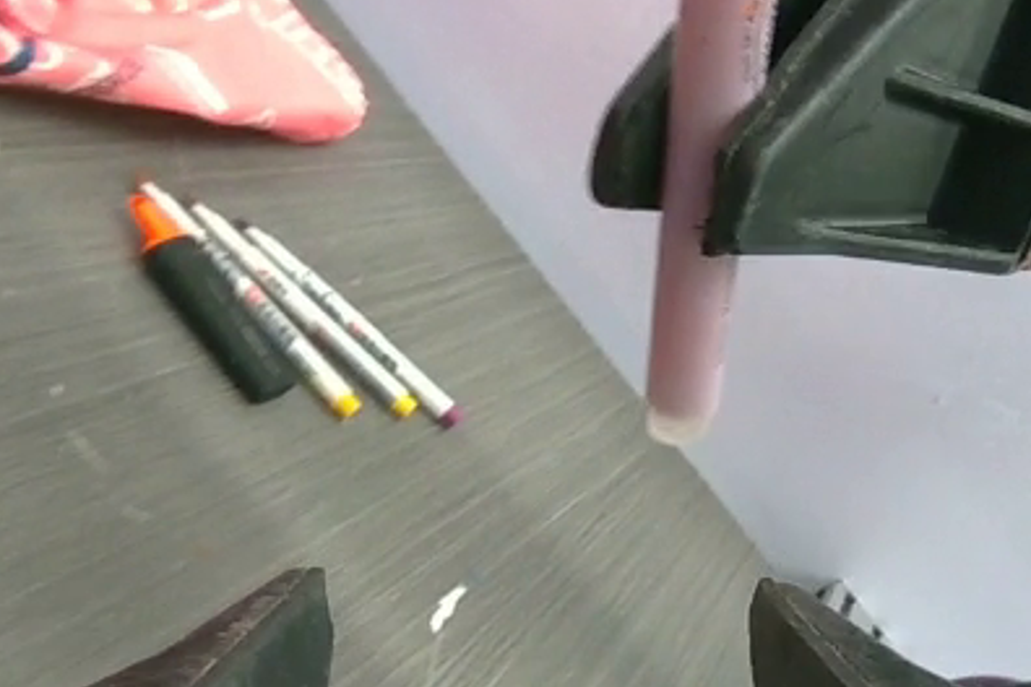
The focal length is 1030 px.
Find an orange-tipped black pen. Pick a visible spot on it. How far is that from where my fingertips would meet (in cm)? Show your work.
Where the fingertips would meet: at (538, 600), depth: about 14.9 cm
Orange-tipped black pen: at (178, 269), depth: about 40.0 cm
Ahead = object depth - fingertip depth = 40.0 - 14.9 = 25.1 cm
Right of the fingertips: about -14.5 cm
Down from the fingertips: about -10.1 cm
Straight-line distance = sqrt(ahead^2 + right^2 + down^2) = sqrt(25.1^2 + (-14.5)^2 + (-10.1)^2) = 30.7 cm
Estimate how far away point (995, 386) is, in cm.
63.0
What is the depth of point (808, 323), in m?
0.661
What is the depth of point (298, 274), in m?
0.462
